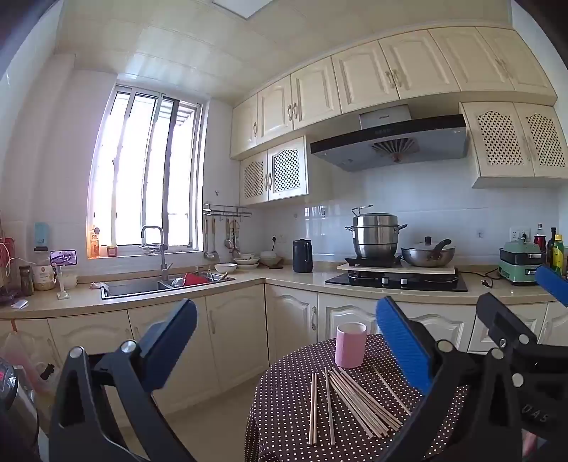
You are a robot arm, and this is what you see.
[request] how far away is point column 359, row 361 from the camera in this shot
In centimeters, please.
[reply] 49.4 centimeters
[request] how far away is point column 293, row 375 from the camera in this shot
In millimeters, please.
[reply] 481 millimeters
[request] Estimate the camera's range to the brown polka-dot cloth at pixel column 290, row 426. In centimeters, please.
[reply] 29.9 centimeters
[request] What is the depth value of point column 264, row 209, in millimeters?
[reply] 2187 millimeters
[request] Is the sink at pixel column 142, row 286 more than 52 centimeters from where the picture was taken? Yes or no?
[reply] Yes
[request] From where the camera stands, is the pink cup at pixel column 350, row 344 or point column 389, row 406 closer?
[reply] Point column 389, row 406
